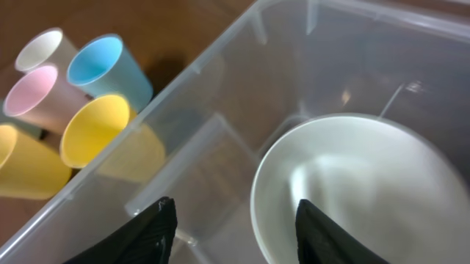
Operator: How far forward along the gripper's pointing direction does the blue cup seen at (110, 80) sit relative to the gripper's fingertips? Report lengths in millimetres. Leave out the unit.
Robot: 195
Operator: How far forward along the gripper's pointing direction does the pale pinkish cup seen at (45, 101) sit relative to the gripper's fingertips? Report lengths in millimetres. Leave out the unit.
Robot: 189
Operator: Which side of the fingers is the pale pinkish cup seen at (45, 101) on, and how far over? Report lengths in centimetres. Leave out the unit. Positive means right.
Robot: -21.8
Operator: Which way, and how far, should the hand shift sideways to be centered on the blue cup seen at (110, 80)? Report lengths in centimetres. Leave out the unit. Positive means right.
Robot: -14.0
